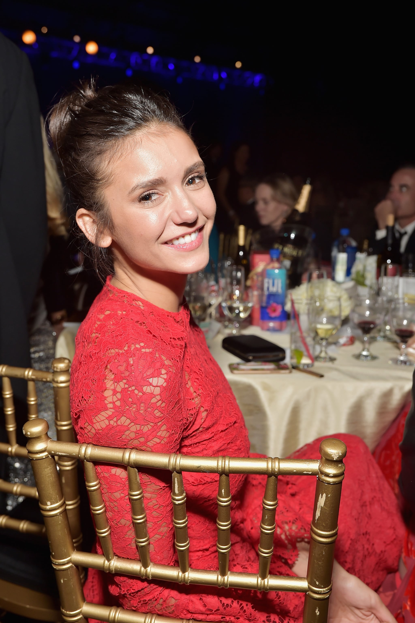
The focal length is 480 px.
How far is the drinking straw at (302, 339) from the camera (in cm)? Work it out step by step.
Opposite edges: (289, 294), (312, 364)
Actual span ~ 24.1 cm
Span in pixels = sqrt((312 - 289)**2 + (364 - 294)**2) = 74 px
Depth = focal length * actual span / span in pixels = 480 * 24.1 / 74 = 156.3 cm
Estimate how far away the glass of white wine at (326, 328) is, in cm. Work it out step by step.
Opposite edges: (324, 297), (325, 362)
Actual span ~ 21.7 cm
Span in pixels = sqrt((325 - 324)**2 + (362 - 297)**2) = 65 px
Depth = focal length * actual span / span in pixels = 480 * 21.7 / 65 = 160.2 cm
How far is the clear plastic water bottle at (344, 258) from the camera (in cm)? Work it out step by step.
Opposite edges: (348, 229), (337, 282)
Actual span ~ 29.1 cm
Span in pixels = sqrt((348 - 337)**2 + (282 - 229)**2) = 54 px
Depth = focal length * actual span / span in pixels = 480 * 29.1 / 54 = 258.7 cm
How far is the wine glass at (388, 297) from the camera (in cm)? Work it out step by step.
Opposite edges: (389, 276), (387, 340)
Actual span ~ 25.6 cm
Span in pixels = sqrt((389 - 387)**2 + (340 - 276)**2) = 64 px
Depth = focal length * actual span / span in pixels = 480 * 25.6 / 64 = 192.0 cm
